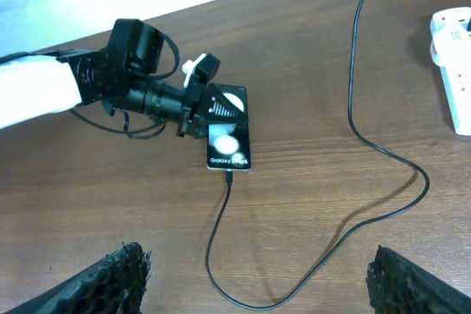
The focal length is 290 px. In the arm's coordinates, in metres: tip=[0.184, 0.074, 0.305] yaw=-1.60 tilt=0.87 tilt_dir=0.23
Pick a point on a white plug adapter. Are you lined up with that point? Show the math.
White plug adapter: at (462, 53)
Spot straight below the gripper: (331, 272)
Error right in the image ≈ 0.207 m
Error up in the image ≈ 0.282 m
Image right, in the arm's axes = (cos(yaw), sin(yaw)) = (cos(-1.60), sin(-1.60)) = (-0.029, -1.000)
Image up, in the arm's axes = (-sin(yaw), cos(yaw)) = (1.000, -0.029)
Move = error right · image right + error up · image up = 0.207 · (-0.029, -1.000) + 0.282 · (1.000, -0.029) = (0.276, -0.215) m
Goal = tip + move = (0.184, 0.074) + (0.276, -0.215) = (0.460, -0.141) m
Length of the move = √(0.276² + (-0.215)²) = 0.350 m
Lined up (within 0.02 m)? 0.350 ≥ 0.02, so no
